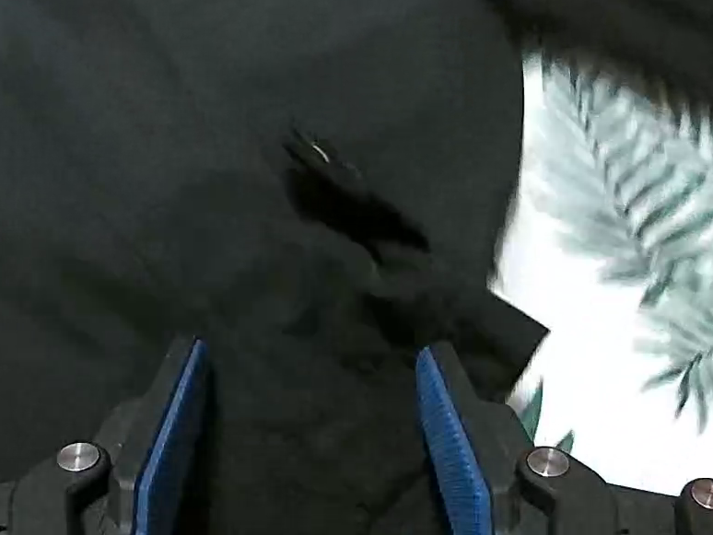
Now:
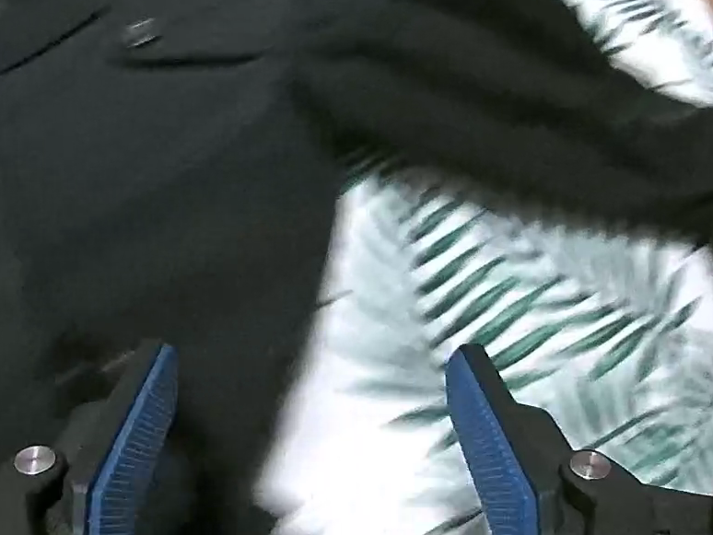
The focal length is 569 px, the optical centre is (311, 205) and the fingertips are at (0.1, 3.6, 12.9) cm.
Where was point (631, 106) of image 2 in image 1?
out of view
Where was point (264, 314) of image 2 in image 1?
[477, 168]
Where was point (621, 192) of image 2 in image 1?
out of view
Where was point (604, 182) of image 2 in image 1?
out of view
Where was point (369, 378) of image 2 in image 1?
[576, 237]
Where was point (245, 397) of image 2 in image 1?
[471, 239]
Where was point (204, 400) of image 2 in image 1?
[436, 238]
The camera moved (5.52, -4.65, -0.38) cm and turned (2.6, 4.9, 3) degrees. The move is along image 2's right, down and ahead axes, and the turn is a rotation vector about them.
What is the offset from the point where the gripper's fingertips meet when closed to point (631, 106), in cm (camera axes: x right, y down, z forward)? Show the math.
Match in image 1: out of view, so can't triangulate
Depth ≈ 25.8 cm
Right of the camera ≈ 16.6 cm
Down from the camera ≈ -5.1 cm
Offset = (right, down, depth) - fingertips = (16.6, -5.1, 25.8) - (0.1, 3.6, 12.9) = (16.5, -8.7, 12.9) cm
Between the fingers? no
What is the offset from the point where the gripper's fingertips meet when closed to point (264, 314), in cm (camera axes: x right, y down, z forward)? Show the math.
Match in image 1: (477, 168)
Lens distortion: small
With the camera's turn undone = (477, 168) rotated by (-2.6, -4.9, -3) degrees = (424, 187)
Shift in x = 424 - 264 = 160 px
Pixels from centre = 424 - 311 = 113 px
Depth = (focal length * move right - pixels from centre * move ahead) / shift = (569 * 5.52 - 113 * (-0.38)) / 160 = (3140.88 - (-42.94)) / 160 = 3183.82 / 160 = 19.9 cm
Right of the camera = (x - centre x) * depth / focal length = (264 - 311) * 19.9 / 569 = -1.6 cm
Down from the camera = (y - centre y) * depth / focal length = (314 - 205) * 19.9 / 569 = 3.8 cm
Offset = (right, down, depth) - fingertips = (-1.6, 3.8, 19.9) - (0.1, 3.6, 12.9) = (-1.7, 0.2, 7.0) cm
Between the fingers? no
